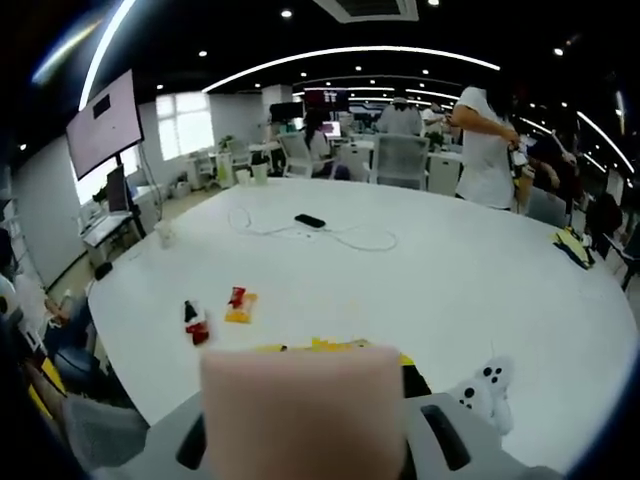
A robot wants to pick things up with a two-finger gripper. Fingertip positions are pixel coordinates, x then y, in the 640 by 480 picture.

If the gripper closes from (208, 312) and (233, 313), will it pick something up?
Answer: No

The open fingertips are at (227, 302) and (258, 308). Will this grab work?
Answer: Yes

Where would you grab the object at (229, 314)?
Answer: [[221, 303], [259, 303]]

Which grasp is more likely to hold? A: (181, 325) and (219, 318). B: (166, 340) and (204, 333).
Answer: A

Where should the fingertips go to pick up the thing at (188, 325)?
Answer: [[182, 325], [218, 316]]

